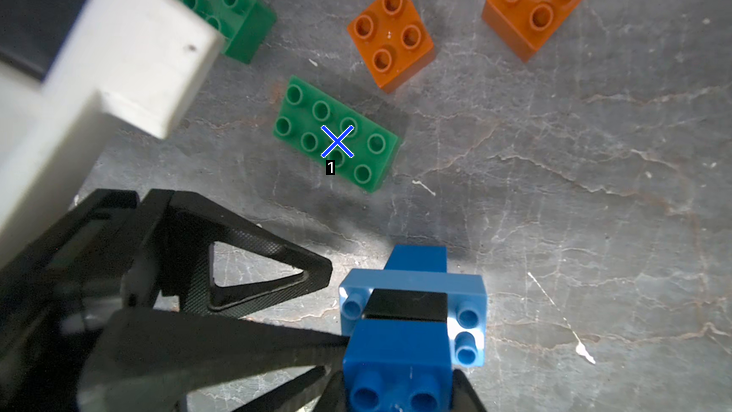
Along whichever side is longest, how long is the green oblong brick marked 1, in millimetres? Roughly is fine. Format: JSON {"result_mm": 65}
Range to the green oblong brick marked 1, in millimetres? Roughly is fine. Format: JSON {"result_mm": 150}
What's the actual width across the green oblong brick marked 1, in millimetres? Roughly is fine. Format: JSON {"result_mm": 31}
